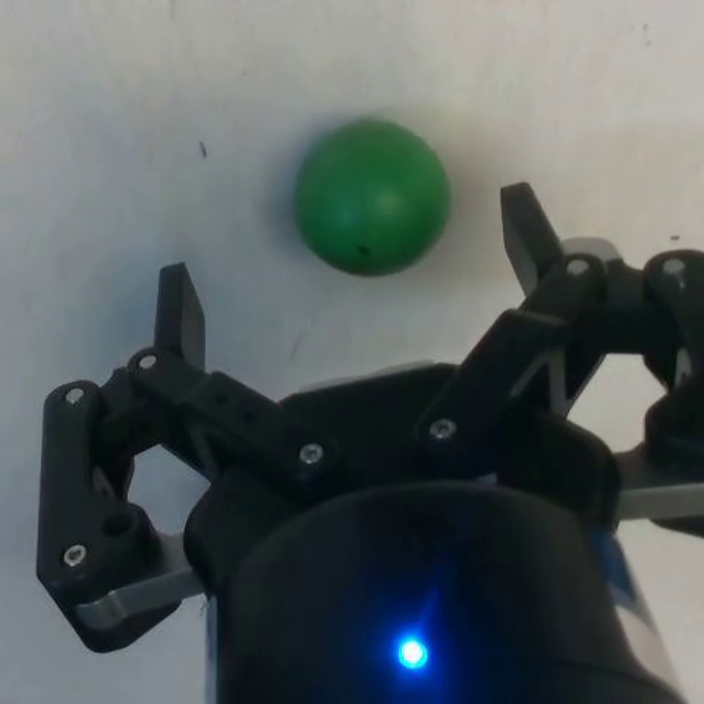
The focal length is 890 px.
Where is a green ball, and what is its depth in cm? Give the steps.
Position in the image: (373, 189)
Edge pixels: (316, 253), (426, 143)
Apparent size = sqrt((426 - 316)^2 + (253 - 143)^2) = 156 px
Real size: about 4.2 cm
Depth = focal length * real size / apparent size = 890 * 4.2 / 156 = 24.0 cm
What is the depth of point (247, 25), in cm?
24.4
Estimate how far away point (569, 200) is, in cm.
27.8
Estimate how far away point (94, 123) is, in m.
0.27
